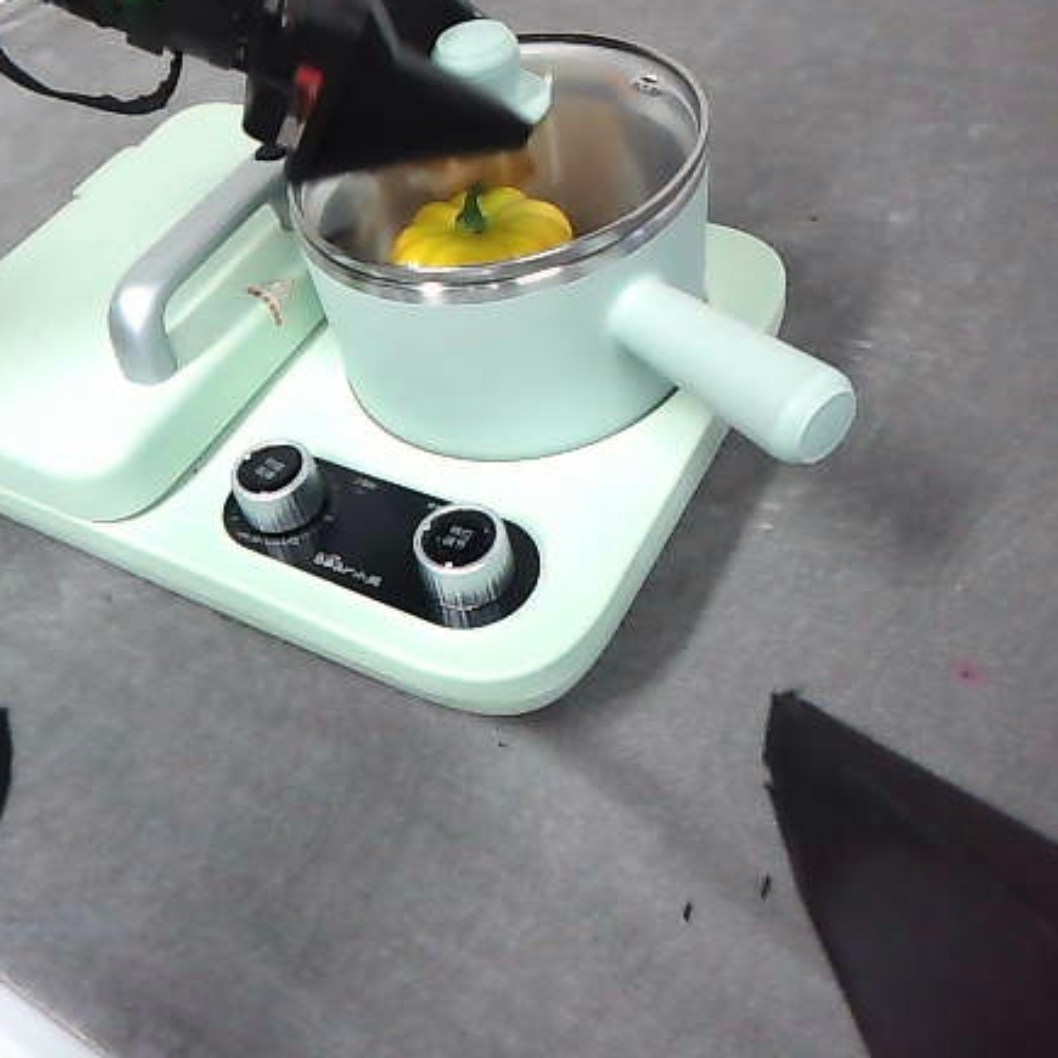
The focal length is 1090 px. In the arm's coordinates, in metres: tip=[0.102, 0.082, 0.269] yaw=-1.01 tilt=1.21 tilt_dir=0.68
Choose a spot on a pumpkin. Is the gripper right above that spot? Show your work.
Pumpkin: at (477, 224)
Going straight down, the gripper lands: below the picture
Error right in the picture ≈ 0.002 m
Error up in the picture ≈ 0.320 m
Picture right, in the arm's axes = (cos(yaw), sin(yaw)) = (cos(-1.01), sin(-1.01)) = (0.532, -0.847)
Picture up, in the arm's axes = (-sin(yaw), cos(yaw)) = (0.847, 0.532)
Move = error right × picture right + error up × picture up = 0.002 × (0.532, -0.847) + 0.320 × (0.847, 0.532) = (0.272, 0.169) m
Target = tip + move = (0.102, 0.082) + (0.272, 0.169) = (0.374, 0.251) m
Distance to move = √(0.272² + 0.169²) = 0.320 m
Lined up (within 0.02 m)? 0.320 ≥ 0.02, so no
